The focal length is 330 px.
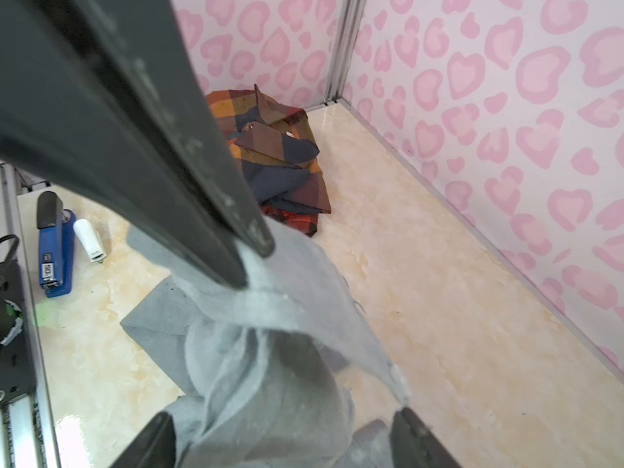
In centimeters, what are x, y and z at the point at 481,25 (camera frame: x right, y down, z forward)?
(26.8, -31.3, 56.7)

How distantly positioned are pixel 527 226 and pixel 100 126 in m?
0.689

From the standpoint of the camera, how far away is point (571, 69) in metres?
0.495

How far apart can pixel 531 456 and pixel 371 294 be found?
26.9 centimetres

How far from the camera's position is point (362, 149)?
75.0 centimetres

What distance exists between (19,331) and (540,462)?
0.688 meters

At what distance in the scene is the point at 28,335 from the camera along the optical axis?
40.5 cm

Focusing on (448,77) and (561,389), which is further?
(448,77)

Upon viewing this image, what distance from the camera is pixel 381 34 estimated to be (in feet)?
2.385

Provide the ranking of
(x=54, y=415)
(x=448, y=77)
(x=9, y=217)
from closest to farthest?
(x=54, y=415) < (x=9, y=217) < (x=448, y=77)

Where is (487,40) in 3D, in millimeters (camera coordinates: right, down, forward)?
(277, -291, 567)

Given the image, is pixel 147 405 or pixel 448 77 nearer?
pixel 147 405

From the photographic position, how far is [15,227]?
0.494m

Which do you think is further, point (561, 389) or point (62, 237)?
point (561, 389)

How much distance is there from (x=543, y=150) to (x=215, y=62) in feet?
1.982

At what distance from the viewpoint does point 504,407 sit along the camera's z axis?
0.473m

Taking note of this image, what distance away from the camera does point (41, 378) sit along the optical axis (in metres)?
0.382

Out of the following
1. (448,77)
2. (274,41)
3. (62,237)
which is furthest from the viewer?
(274,41)

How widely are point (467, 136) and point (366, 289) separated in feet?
1.105

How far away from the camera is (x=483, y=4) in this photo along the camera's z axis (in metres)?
0.556

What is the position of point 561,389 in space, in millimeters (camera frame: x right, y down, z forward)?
(352, 208, 504)

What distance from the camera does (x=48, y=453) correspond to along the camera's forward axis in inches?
13.56

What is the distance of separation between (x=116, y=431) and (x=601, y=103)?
73.2 cm
